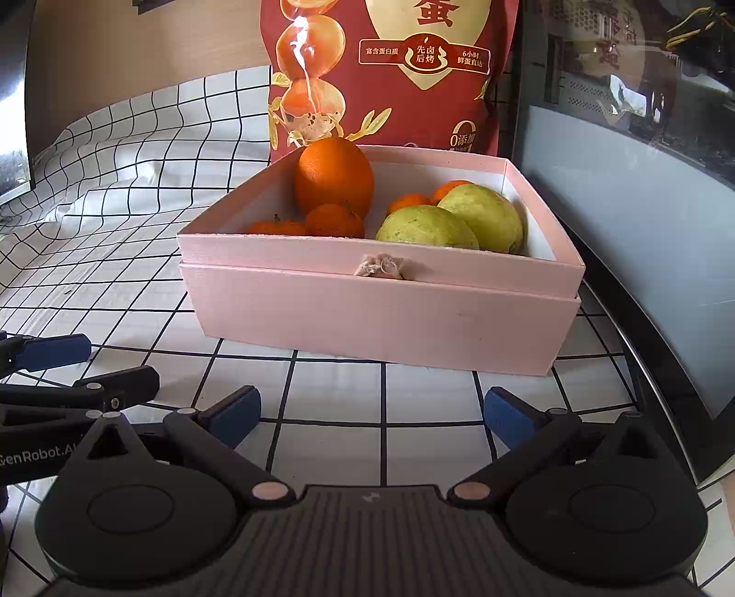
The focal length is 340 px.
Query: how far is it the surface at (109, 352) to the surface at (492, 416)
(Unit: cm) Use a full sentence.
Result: The direct distance between the surface at (109, 352) and the surface at (492, 416) works out to 22.9 centimeters.
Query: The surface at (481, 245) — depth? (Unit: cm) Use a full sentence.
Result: From where the picture was taken, the surface at (481, 245) is about 21.1 centimeters away.
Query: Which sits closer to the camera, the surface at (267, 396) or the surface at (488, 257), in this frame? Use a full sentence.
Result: Of the surface at (267, 396) and the surface at (488, 257), the lower depth value goes to the surface at (488, 257).
